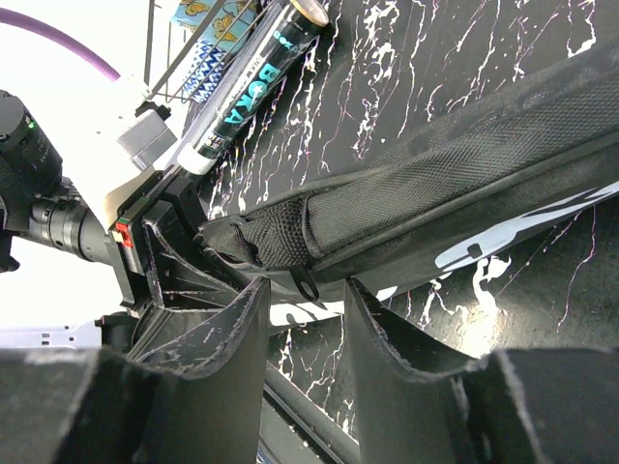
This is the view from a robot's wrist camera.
How much left-right adjustment before the fingers are lined up with the bag at (495, 171)?
0.064 m right.
Must the jaws be moved left so they line up with the tube at (75, 47)?
Yes.
What is the depth gap between the gripper fingertips and the bag at (495, 171), along the approach direction only?
About 0.018 m.
